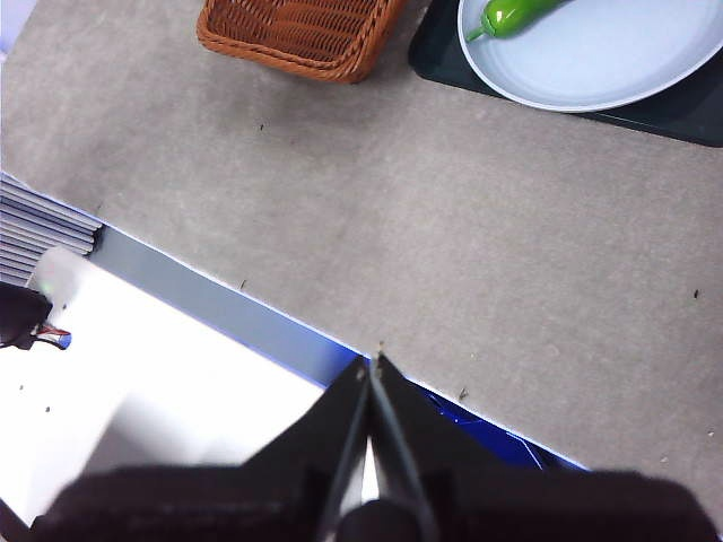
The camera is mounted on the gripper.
Is it the basket located at 299,32 or the plate located at 599,62 that's closer to the camera?
the plate
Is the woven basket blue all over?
No, it's orange-brown.
Distance of the spot at pixel 346,492 from the lens?
around 9.0 cm
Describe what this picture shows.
A dark gripper points toward a grey surface that holds a woven basket and a dark tray with a pale plate and a green pepper on it.
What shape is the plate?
The plate is round.
